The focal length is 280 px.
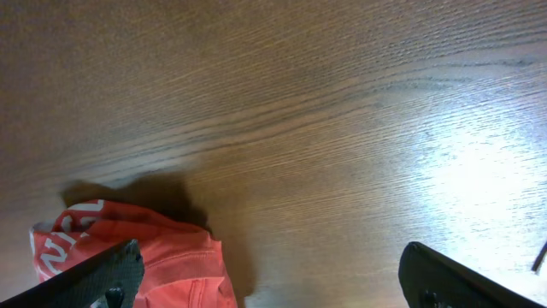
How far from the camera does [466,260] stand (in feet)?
0.876

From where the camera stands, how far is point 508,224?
242mm

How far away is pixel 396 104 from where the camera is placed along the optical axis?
20.7 centimetres

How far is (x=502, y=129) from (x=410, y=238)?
0.122m

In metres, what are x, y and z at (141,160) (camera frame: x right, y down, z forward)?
(-0.124, 0.007, 0.265)

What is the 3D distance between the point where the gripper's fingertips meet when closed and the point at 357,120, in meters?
0.152

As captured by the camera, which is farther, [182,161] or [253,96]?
[182,161]

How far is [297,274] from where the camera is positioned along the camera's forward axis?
1.013 ft

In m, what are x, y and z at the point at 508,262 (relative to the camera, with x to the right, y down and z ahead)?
(0.226, 0.103, 0.261)

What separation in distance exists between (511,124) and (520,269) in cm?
15.7

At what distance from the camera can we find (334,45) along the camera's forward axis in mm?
194

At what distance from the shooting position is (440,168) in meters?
0.226

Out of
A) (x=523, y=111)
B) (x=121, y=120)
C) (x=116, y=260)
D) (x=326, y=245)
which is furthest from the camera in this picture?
(x=326, y=245)

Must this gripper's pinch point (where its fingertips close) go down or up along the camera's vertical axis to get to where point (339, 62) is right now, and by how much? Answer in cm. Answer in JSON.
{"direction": "up", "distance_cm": 9.9}

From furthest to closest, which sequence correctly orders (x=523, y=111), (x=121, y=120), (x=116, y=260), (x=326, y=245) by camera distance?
(x=326, y=245)
(x=121, y=120)
(x=523, y=111)
(x=116, y=260)

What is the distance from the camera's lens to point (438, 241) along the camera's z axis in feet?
0.857

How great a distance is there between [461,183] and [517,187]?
43 millimetres

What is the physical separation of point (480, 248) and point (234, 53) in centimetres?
28.3

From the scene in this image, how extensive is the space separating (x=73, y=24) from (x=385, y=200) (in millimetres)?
294

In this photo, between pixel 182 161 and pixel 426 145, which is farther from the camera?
pixel 182 161

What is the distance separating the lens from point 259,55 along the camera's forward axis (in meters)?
0.204

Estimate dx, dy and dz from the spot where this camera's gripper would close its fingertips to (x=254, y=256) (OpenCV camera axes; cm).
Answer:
(-1.8, 7.9, 21.0)

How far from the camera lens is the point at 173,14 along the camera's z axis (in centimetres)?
19.9

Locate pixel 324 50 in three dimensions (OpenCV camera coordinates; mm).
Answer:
(38, -73, 196)

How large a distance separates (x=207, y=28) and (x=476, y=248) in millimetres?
306

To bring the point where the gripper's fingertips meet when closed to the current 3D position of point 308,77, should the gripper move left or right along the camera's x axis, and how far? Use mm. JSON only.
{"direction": "right", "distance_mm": 28}

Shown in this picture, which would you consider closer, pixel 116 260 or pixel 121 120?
pixel 116 260
